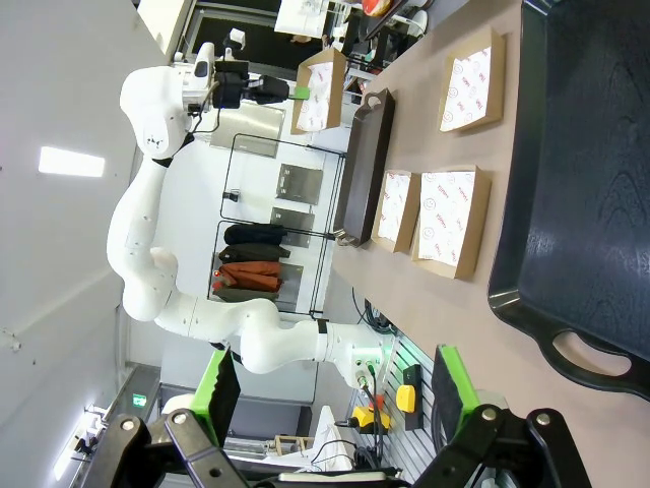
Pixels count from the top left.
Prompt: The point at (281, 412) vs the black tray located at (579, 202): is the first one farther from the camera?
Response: yes

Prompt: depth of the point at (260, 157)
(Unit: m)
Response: 4.305 meters

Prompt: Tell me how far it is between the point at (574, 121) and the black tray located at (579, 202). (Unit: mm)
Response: 84 millimeters

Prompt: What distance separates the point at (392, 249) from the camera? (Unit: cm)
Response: 65.1 centimeters

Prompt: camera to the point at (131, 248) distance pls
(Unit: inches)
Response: 25.9 inches

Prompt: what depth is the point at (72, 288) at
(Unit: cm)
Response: 273.2 centimeters

